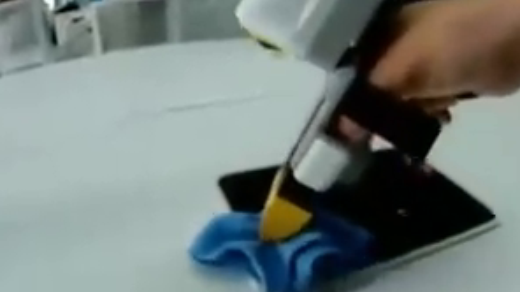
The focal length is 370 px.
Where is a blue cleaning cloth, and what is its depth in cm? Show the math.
Position in the image: (331, 248)
Endpoints: (190, 254), (371, 258)
Size in pixels = √((371 - 190)² + (258 - 254)²) = 181 px
Physical size ≈ 12.8 cm
Distance from the camera = focal length × physical size / size in pixels = 370 × 12.8 / 181 = 26.2 cm
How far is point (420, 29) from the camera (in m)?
0.173
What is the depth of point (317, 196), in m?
0.229
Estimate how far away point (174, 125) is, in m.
0.478
